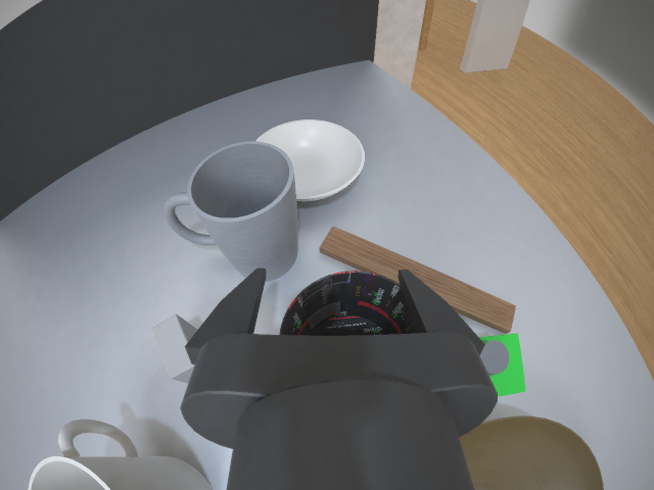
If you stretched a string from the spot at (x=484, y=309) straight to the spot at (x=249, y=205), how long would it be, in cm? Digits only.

23.4

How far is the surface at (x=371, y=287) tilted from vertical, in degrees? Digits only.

3

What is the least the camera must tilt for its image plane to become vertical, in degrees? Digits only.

59

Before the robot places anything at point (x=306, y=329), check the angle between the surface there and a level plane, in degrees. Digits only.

86

